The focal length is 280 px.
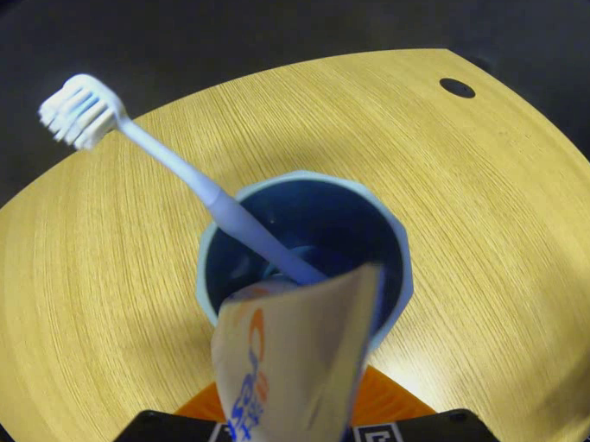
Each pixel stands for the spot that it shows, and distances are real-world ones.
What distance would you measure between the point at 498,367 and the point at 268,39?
0.481 m

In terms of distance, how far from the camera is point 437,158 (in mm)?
290

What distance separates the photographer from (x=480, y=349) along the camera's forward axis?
0.200 metres

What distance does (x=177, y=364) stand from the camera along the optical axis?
0.222m

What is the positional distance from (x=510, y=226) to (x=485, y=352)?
0.170 m

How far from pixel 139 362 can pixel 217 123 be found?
316 millimetres

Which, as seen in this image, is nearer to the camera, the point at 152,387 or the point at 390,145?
the point at 152,387

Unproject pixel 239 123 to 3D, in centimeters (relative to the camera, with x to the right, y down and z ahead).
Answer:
(-6.4, -13.0, 29.9)

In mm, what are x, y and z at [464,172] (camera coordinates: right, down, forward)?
(204, -70, 285)

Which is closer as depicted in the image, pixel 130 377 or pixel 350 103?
pixel 130 377

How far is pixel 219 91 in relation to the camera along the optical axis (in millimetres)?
306

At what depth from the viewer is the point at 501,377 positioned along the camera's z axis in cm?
18.2

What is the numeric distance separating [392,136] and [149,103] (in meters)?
0.300

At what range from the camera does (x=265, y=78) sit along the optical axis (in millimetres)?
311

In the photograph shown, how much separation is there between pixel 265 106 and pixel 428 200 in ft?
0.730

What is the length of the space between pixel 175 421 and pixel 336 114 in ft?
1.112

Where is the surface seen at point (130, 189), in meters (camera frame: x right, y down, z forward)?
(-0.200, -0.046, 0.293)

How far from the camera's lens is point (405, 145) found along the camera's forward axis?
295 millimetres

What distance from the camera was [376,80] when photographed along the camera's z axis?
1.050ft

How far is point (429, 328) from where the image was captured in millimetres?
215
